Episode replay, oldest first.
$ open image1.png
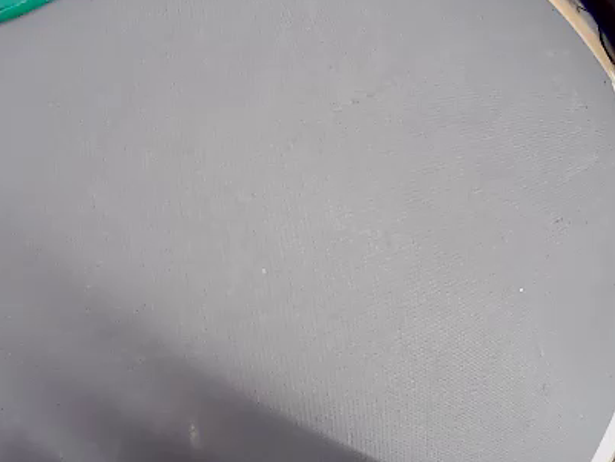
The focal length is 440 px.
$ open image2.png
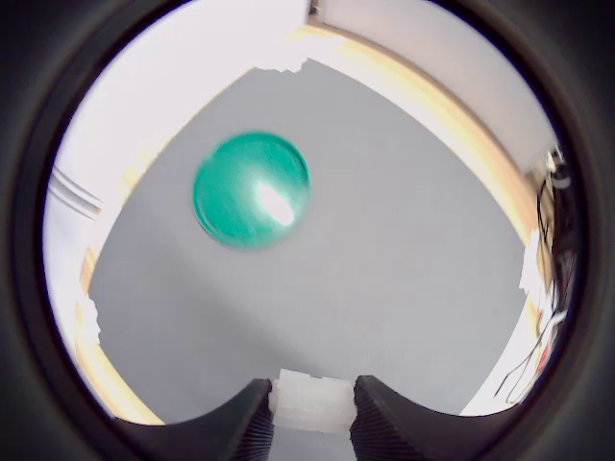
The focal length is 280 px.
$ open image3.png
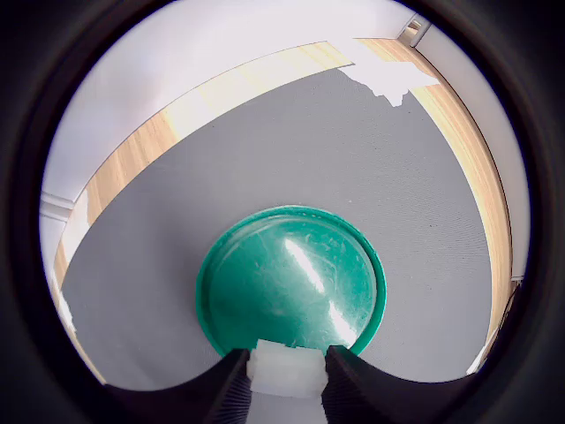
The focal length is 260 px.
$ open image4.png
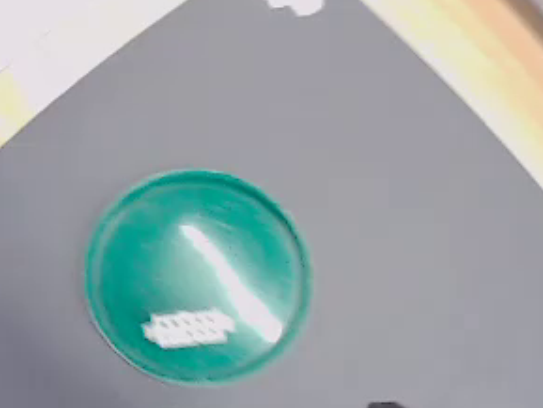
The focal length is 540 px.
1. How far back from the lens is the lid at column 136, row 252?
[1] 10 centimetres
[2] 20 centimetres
[2]
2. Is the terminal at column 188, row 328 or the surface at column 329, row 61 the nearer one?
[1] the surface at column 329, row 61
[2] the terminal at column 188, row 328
[2]
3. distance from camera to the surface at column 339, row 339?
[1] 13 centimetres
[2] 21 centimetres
[2]
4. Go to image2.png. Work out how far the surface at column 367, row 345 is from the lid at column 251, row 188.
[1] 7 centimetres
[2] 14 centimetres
[2]
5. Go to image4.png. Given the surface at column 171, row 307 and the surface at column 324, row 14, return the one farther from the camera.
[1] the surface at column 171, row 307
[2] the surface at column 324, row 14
[2]
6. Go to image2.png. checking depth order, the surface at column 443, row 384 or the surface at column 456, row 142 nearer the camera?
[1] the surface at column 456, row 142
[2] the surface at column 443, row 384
[2]
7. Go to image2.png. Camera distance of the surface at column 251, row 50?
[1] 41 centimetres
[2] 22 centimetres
[2]
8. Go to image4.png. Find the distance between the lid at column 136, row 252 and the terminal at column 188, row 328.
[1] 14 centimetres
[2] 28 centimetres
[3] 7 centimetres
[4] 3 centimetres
[4]
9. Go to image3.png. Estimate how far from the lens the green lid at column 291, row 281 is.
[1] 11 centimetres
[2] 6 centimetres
[1]
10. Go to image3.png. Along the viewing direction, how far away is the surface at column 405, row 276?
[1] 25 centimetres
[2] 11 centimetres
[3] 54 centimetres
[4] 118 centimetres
[2]
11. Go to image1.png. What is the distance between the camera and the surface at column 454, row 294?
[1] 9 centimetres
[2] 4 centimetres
[1]
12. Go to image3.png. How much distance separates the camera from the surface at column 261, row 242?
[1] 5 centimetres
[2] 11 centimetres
[2]
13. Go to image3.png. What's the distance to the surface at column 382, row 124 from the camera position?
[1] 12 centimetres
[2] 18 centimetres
[1]
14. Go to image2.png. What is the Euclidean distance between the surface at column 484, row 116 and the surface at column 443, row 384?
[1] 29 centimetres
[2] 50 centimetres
[1]
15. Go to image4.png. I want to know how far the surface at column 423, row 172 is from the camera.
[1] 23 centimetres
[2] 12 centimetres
[1]
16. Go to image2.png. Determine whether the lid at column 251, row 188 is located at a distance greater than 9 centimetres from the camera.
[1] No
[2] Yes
[2]
